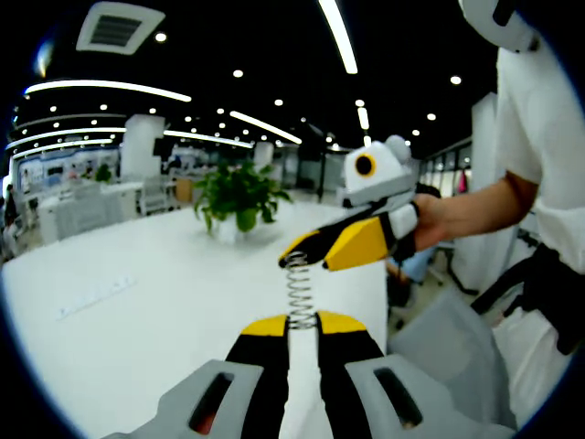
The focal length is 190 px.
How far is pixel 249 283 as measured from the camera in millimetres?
471

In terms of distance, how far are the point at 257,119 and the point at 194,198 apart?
2.86m

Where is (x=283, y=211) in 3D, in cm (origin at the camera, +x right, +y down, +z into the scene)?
(-10.2, -8.8, 136.1)

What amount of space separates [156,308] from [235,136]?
609.9cm

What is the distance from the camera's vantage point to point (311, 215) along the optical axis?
1328 mm

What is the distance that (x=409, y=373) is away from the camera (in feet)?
0.14

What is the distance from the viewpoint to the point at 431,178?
15.228ft

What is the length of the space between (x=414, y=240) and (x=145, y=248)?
764 mm

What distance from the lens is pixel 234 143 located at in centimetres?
541.2

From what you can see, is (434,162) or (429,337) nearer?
(429,337)

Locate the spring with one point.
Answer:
(300, 291)

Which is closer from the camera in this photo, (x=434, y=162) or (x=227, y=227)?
(x=227, y=227)

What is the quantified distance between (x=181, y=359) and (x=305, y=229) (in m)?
0.85

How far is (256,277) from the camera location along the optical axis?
50.2cm

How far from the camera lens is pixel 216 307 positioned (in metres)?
0.36

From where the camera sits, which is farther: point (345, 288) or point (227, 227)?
point (227, 227)

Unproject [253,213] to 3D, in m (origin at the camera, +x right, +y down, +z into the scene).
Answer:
(-0.157, -0.038, 0.671)

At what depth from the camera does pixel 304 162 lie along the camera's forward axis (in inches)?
204.76
